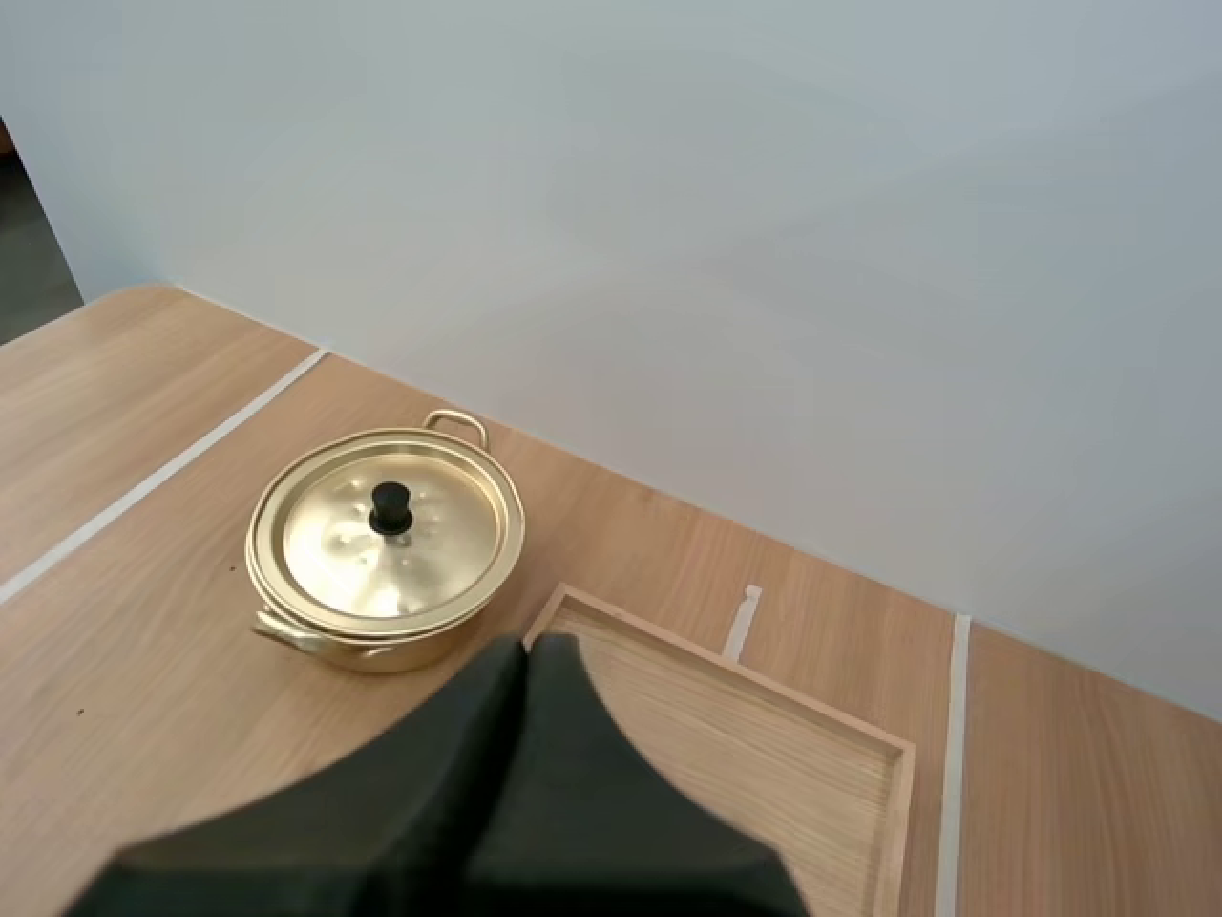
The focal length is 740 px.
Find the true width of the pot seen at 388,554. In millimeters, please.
Just about 166 mm.
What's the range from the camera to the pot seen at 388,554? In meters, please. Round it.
Close to 0.45 m.
